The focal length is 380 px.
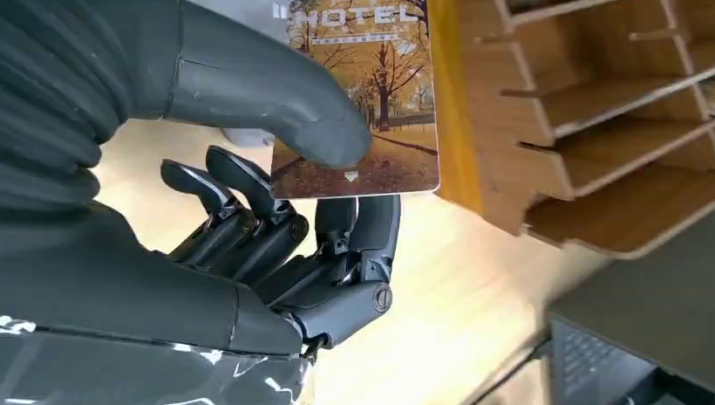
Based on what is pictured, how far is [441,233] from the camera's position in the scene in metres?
0.309

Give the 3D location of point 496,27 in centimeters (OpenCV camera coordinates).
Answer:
(6.4, -8.1, 17.4)

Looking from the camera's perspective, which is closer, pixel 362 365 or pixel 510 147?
pixel 510 147

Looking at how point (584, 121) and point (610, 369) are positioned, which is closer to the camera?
point (584, 121)

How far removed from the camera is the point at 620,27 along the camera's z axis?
0.224m

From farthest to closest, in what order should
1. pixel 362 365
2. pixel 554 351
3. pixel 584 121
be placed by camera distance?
1. pixel 554 351
2. pixel 362 365
3. pixel 584 121

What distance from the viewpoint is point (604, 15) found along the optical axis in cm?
22.8

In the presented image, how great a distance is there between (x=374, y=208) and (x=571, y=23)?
0.686ft

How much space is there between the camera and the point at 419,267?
30.9 cm

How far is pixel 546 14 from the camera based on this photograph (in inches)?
6.96

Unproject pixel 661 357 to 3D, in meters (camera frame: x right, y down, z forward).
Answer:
(0.270, 0.138, 0.328)

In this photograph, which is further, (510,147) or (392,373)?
(392,373)

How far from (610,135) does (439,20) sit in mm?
123

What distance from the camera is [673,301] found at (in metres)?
0.356

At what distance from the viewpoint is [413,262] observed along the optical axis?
30.4 cm

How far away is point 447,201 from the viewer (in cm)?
27.3

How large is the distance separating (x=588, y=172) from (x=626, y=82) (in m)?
0.079

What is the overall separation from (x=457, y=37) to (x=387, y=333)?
0.230 m

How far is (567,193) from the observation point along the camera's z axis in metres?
0.174

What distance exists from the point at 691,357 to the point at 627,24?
28.8 centimetres

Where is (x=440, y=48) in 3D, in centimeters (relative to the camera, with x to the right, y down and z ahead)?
(4.7, -8.8, 21.5)

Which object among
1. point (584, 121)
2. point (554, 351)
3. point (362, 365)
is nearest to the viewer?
point (584, 121)

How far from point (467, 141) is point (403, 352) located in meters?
0.200
